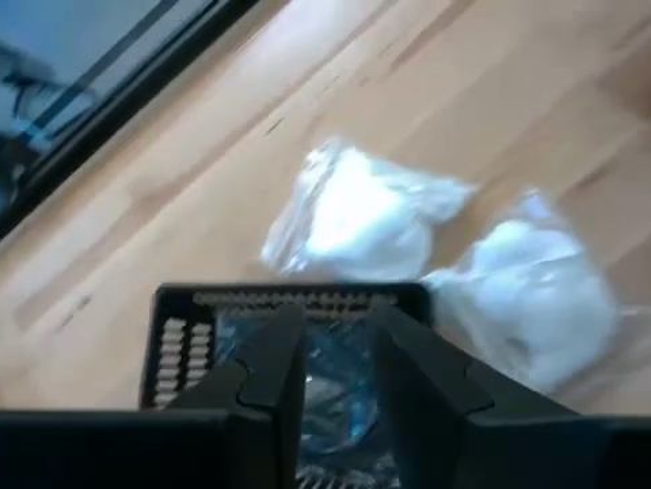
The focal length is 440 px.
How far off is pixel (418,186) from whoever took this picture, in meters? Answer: approx. 0.262 meters
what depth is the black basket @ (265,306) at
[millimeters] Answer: approx. 242 millimeters
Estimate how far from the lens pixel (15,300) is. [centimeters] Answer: approx. 34.3 centimeters
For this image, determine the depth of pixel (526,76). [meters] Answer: approx. 0.281 meters
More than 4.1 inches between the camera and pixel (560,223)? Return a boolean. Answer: true
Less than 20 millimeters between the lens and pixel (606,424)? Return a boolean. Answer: false
